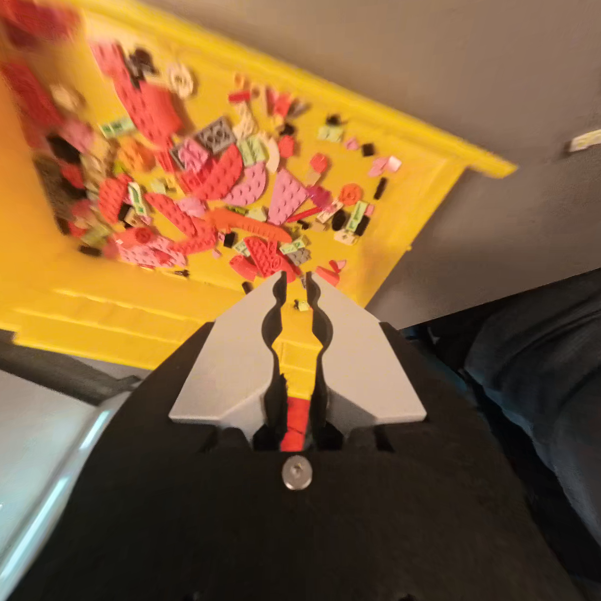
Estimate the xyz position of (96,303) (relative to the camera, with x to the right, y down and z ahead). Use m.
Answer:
(-0.182, 0.003, 0.225)

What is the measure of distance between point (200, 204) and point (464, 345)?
1.475 ft

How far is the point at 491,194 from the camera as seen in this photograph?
19.7 centimetres

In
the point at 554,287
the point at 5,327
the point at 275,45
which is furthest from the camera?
the point at 554,287

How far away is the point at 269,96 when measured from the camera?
0.524ft

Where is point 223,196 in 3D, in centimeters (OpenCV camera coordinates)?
(-6.0, -8.1, 19.6)

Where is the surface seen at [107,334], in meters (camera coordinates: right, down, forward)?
(-0.161, 0.029, 0.211)

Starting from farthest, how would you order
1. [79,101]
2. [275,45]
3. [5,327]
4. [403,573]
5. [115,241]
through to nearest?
[115,241] > [5,327] > [79,101] > [275,45] > [403,573]

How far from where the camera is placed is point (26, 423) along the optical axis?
5.849ft

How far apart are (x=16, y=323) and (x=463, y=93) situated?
1.169ft

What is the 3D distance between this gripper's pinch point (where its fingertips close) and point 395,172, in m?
0.11

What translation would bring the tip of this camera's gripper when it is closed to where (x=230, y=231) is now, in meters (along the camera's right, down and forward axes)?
(-0.063, -0.046, 0.074)

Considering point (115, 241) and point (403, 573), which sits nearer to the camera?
point (403, 573)

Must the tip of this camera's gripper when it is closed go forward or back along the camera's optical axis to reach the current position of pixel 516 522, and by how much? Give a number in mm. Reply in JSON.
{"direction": "back", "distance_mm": 105}

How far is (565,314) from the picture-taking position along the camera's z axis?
308 mm

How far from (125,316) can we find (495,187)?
12.71 inches

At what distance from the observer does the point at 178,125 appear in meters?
0.17

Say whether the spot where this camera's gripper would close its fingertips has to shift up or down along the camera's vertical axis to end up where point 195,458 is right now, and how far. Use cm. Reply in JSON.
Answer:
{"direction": "down", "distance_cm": 4.8}

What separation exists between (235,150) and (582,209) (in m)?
0.27

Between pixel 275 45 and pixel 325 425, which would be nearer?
pixel 275 45

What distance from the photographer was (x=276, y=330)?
104 mm

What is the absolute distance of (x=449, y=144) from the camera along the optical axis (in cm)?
8.9

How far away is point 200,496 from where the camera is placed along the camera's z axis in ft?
0.15

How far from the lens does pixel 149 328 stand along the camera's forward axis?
8.82 inches

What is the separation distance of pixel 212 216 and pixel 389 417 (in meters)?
0.19

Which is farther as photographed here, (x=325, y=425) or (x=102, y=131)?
(x=325, y=425)

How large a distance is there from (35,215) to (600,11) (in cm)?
39.0
